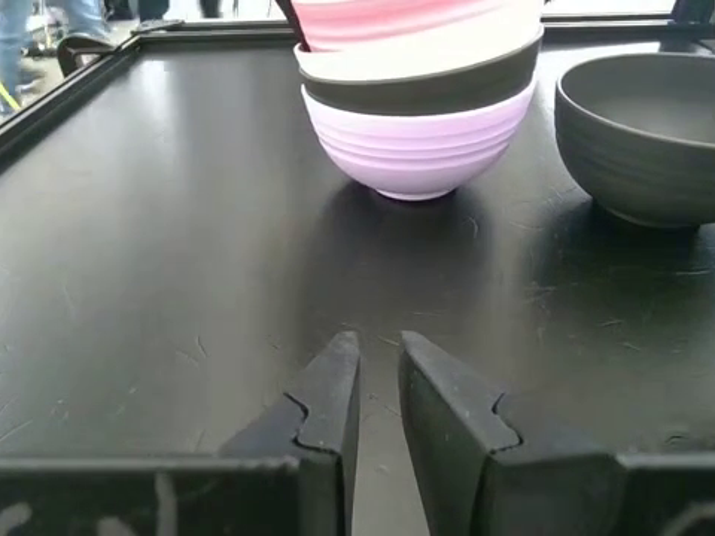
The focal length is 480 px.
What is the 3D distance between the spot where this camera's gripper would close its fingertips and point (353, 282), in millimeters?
178

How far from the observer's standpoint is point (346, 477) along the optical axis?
6.9cm

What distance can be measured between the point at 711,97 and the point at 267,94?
395 mm

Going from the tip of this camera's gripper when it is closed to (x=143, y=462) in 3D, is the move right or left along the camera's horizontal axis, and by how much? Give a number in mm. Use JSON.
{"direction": "left", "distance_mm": 20}

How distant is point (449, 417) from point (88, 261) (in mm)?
304

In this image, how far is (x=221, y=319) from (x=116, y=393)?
0.065 metres

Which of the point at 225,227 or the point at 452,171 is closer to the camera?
the point at 452,171

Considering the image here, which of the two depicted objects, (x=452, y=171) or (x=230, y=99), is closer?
(x=452, y=171)

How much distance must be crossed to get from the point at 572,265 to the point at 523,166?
12.3 centimetres

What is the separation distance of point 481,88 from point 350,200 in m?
0.130

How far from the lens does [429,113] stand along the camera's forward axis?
0.260 m

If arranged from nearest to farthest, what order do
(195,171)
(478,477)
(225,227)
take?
(478,477), (225,227), (195,171)

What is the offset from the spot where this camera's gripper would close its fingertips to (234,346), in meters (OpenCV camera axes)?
(-0.069, 0.021, 0.140)

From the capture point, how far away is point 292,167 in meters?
0.396

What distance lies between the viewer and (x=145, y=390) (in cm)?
22.8

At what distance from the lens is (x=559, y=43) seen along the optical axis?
628mm

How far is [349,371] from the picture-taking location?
0.083 metres

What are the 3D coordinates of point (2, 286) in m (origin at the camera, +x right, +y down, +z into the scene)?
(-0.223, 0.012, 0.288)

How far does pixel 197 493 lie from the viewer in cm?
3.5

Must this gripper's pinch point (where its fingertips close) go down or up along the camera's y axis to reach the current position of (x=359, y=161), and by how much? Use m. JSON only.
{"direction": "up", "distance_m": 0.084}

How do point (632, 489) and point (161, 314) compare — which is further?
point (161, 314)

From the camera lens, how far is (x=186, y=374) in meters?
0.236

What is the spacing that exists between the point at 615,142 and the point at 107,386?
287mm

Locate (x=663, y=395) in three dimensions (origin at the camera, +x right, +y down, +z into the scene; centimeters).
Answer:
(13.9, 5.8, 22.3)

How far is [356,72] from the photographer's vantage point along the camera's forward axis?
0.833 feet

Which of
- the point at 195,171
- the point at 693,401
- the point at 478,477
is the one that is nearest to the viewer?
the point at 478,477

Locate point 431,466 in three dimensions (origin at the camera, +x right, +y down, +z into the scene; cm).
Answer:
(1.2, 3.3, 8.1)
